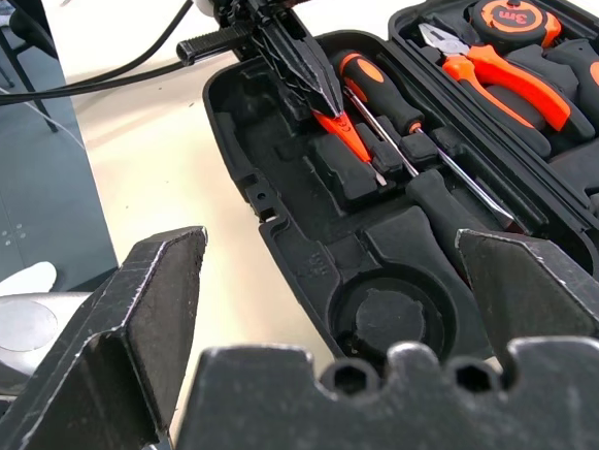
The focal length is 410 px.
### Which one is less deep in the scene, pixel (564, 29) or pixel (471, 270)? Reply in plain English.
Of the two, pixel (564, 29) and pixel (471, 270), the one nearest the camera is pixel (471, 270).

### Which one is less deep in the scene, pixel (435, 121) or pixel (104, 382)? Reply in plain English.
Of the two, pixel (435, 121) and pixel (104, 382), the one nearest the camera is pixel (104, 382).

### Which one is less deep in the scene, pixel (136, 158) or pixel (243, 445)? Reply in plain English.
Of the two, pixel (136, 158) and pixel (243, 445), the one nearest the camera is pixel (243, 445).

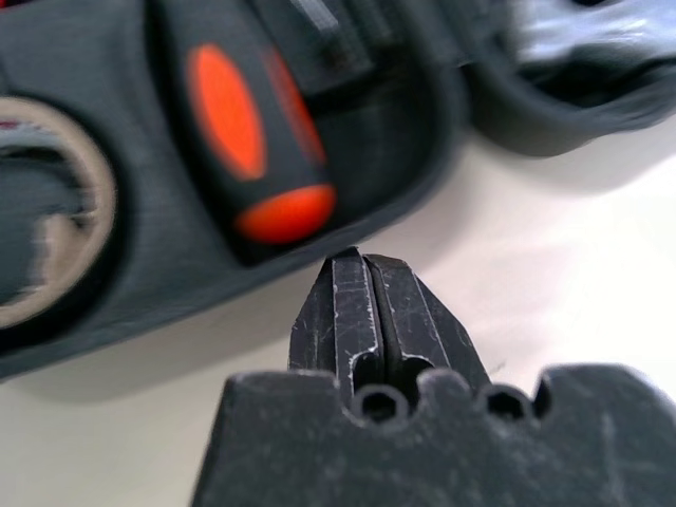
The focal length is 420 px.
### Which one is less deep in the scene, pixel (121, 307) or pixel (656, 276)? Reply in plain English.
Of the two, pixel (121, 307) and pixel (656, 276), the one nearest the camera is pixel (121, 307).

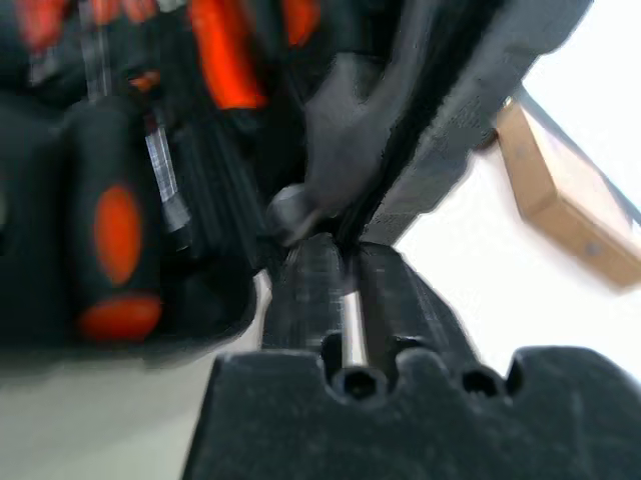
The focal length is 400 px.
### Which one is less deep in the scene, pixel (243, 40) or pixel (63, 432)? Reply in plain English.
Of the two, pixel (243, 40) and pixel (63, 432), the one nearest the camera is pixel (63, 432).

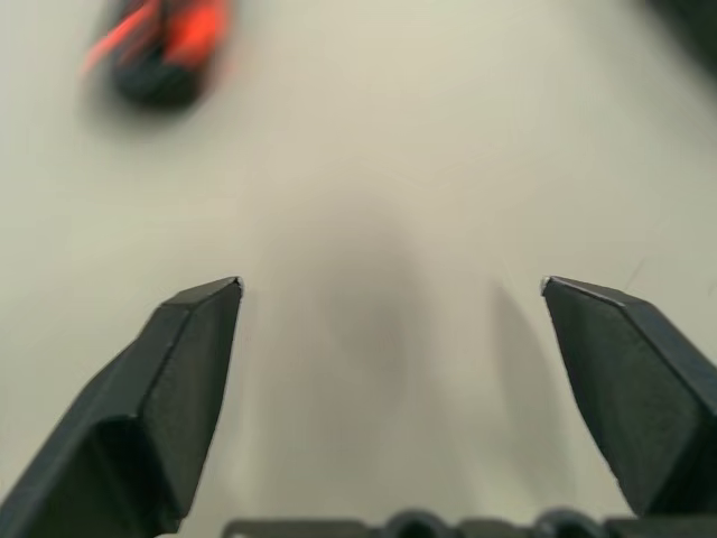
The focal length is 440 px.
### Which one is less deep in the scene, pixel (236, 285) or pixel (149, 379)? Reply in plain English.
Of the two, pixel (236, 285) and pixel (149, 379), the one nearest the camera is pixel (149, 379).

